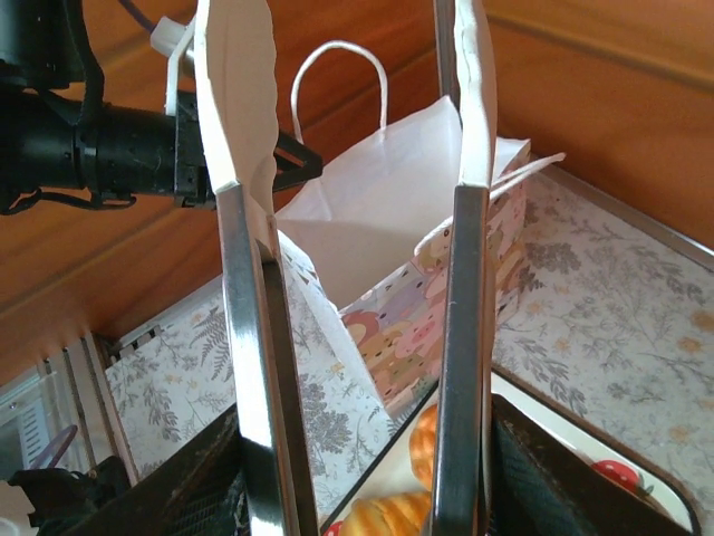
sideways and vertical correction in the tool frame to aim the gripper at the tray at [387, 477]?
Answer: 0.028 m to the right / 0.331 m down
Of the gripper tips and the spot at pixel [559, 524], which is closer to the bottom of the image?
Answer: the spot at pixel [559, 524]
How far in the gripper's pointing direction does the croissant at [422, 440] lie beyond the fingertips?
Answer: 0.256 m
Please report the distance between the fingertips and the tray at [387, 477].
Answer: 0.410 m
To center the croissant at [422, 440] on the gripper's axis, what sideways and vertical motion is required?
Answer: 0.064 m to the right / 0.292 m down
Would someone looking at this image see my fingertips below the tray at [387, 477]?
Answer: no
